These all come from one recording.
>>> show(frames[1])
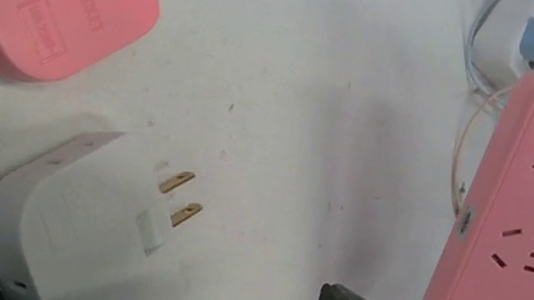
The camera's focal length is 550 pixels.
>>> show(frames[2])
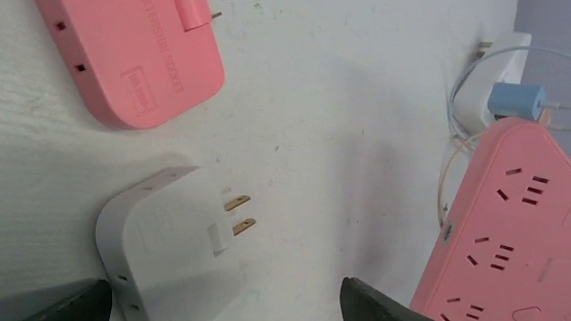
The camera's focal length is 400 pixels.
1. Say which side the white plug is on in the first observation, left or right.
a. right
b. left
b.
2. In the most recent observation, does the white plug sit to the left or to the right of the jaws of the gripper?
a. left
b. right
a.
